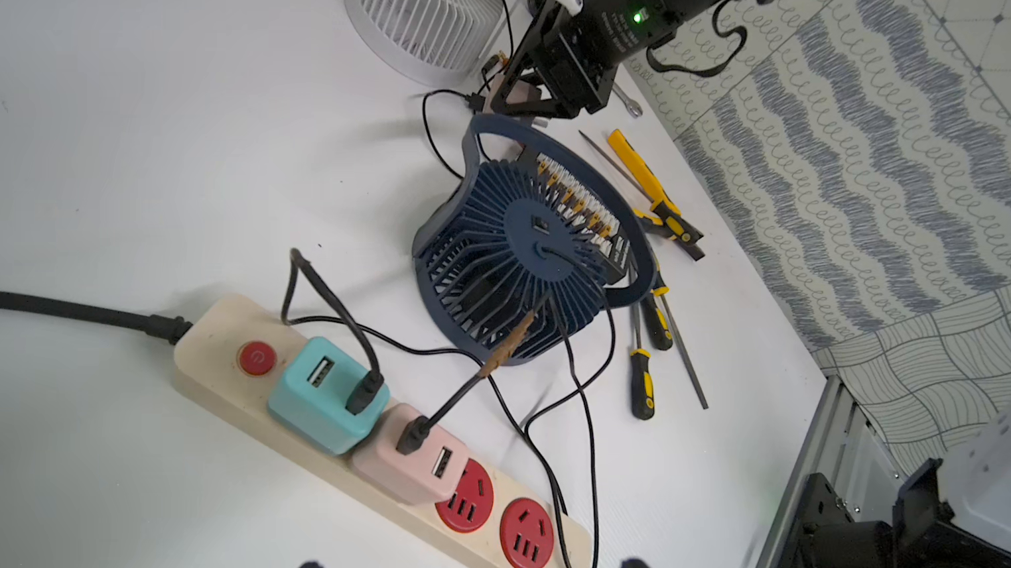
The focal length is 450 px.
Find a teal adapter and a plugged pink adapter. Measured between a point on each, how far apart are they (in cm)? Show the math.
Teal adapter: at (327, 392), depth: about 17.8 cm
Plugged pink adapter: at (415, 461), depth: about 18.7 cm
Offset in the image plane: about 4.4 cm
Depth offset = 18.7 - 17.8 = 0.9 cm
Distance = sqrt(offset in the image plane^2 + depth offset^2) = sqrt(4.4^2 + 0.9^2) = 4.5 cm
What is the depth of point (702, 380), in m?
0.457
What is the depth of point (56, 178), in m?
0.227
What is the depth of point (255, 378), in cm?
21.2
